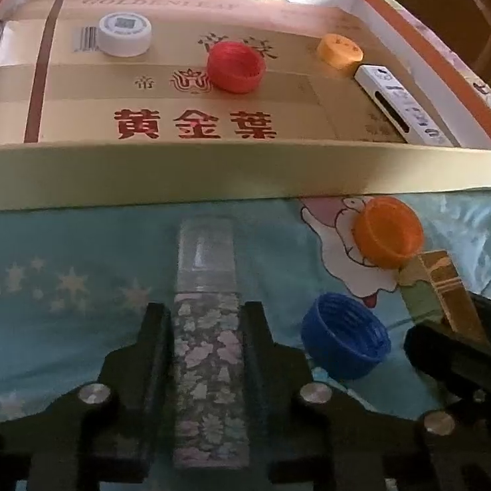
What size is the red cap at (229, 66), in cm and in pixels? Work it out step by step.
True size ~ 2.9 cm
Opposite edges: (207, 62), (263, 73)
Apparent size = sqrt((263 - 207)**2 + (73 - 62)**2) = 57 px
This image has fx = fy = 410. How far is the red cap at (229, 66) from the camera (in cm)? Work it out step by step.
Depth = focal length * true size / apparent size = 410 * 2.9 / 57 = 20.9 cm
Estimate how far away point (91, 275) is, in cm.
13.2
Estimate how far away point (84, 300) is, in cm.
12.6
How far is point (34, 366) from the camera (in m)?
0.108
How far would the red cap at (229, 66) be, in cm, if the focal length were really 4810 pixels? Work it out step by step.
Depth = focal length * true size / apparent size = 4810 * 2.9 / 57 = 244.7 cm
